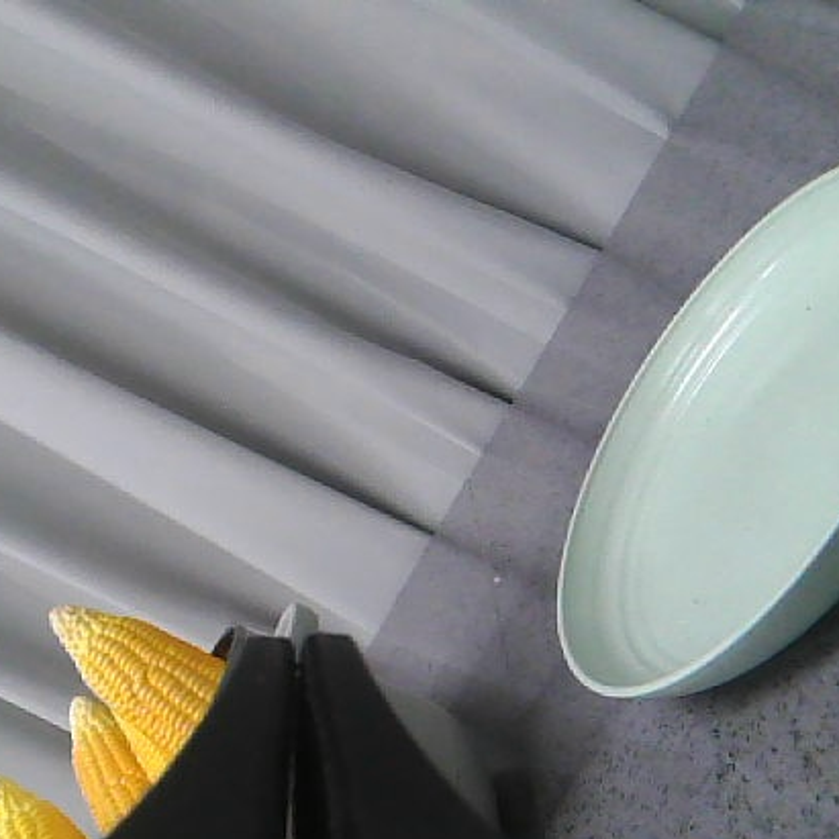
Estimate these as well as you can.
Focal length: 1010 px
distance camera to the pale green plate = 350 millimetres
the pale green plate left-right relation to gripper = Right
